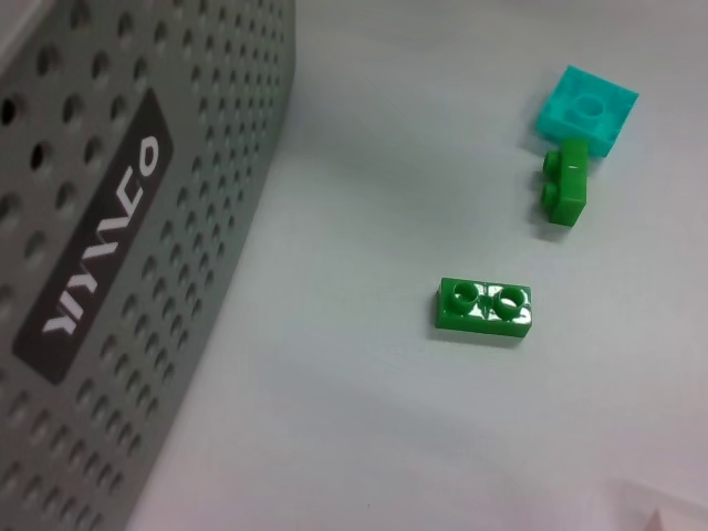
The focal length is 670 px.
The green block seen at (470, 304) — real length (centimeters)? Just the number.
3.1
Based on this photo, what's the distance between the green block seen at (470, 304) and the teal block seen at (589, 107) (centimeters)? Just the number.
11.0
Pick the nearer of the green block seen at (470, 304) and the teal block seen at (589, 107).
green block
Determine whether the teal block seen at (589, 107) is narrower than 4.9 centimeters.
Yep.
Can I get the width of the green block seen at (470, 304) (centimeters)? Just the number.
1.7
